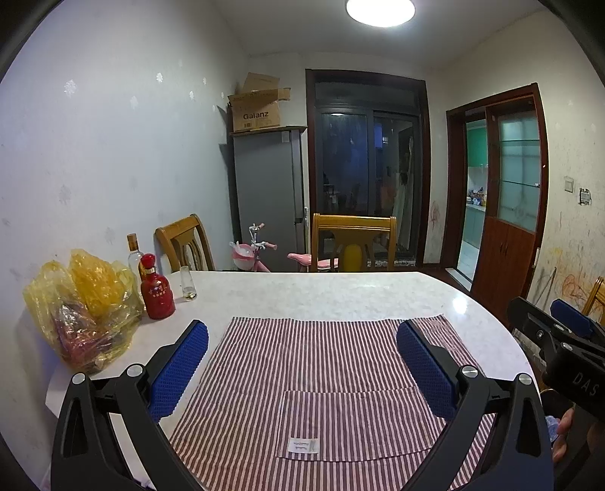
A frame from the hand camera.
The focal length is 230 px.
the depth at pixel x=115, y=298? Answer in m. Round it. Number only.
0.46
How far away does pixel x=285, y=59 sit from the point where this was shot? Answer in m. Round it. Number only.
2.03
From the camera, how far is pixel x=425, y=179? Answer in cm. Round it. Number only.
249
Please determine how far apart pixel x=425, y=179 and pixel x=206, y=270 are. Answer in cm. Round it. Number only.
262
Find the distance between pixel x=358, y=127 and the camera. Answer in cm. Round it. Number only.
244
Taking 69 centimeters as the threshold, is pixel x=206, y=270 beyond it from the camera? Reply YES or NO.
YES
